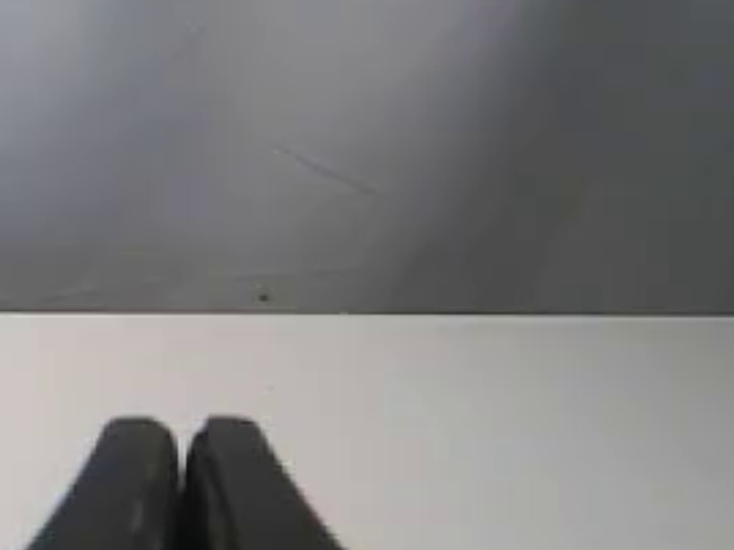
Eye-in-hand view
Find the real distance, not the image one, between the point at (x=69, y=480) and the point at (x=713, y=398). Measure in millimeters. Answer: around 296 mm
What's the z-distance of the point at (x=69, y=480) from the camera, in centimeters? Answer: around 53.3 cm
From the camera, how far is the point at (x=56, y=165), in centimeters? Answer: around 82.7 cm
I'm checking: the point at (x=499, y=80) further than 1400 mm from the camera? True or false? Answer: false
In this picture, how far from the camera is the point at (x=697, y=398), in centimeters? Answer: around 64.6 cm
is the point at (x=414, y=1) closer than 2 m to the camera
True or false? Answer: true
